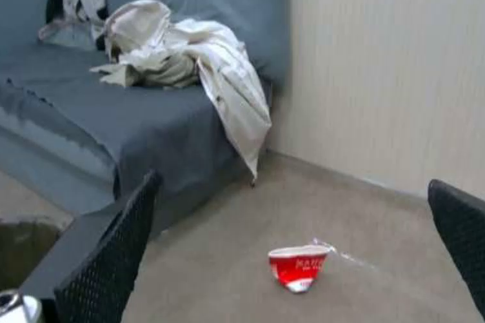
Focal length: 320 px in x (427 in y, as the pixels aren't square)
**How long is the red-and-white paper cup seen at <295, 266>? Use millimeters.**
125 millimeters

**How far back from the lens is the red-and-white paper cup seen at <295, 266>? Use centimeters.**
79.5 centimeters

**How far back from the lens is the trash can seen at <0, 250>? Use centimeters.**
52.8 centimeters

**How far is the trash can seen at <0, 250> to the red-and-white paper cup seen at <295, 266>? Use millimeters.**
585 millimeters

